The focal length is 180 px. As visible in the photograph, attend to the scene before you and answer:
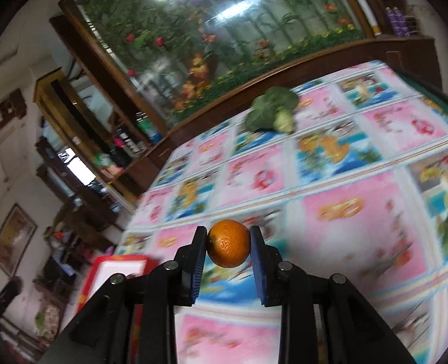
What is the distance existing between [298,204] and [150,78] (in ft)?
4.846

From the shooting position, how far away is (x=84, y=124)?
65.36 inches

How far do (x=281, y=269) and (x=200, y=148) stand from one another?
0.499 metres

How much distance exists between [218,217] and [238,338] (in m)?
0.182

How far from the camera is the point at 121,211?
3.360 metres

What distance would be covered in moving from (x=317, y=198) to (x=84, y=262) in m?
1.343

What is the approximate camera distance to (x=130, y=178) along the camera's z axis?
2.064 metres

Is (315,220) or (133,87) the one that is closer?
(315,220)

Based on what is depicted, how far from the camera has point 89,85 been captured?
2.998 metres

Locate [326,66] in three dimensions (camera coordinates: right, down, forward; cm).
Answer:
(63.8, -73.2, 83.5)

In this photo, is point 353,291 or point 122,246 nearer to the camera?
point 353,291

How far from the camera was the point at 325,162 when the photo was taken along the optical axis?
0.225 metres

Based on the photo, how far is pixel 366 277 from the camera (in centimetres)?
10.2

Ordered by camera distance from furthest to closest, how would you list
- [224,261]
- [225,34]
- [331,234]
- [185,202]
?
1. [225,34]
2. [185,202]
3. [331,234]
4. [224,261]

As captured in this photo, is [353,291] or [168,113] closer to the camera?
[353,291]

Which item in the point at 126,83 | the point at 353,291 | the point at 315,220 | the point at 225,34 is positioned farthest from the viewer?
the point at 126,83

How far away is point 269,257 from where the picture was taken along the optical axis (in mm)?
86

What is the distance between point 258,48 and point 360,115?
3.422 ft

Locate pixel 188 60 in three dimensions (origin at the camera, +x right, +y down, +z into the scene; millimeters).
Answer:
(-248, -860, 1062)

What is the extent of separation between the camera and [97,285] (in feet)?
1.057

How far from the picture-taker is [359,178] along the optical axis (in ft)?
0.564

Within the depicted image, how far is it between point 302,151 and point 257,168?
84 mm

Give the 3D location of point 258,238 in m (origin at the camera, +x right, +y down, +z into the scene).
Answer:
(0.020, 0.033, 0.103)
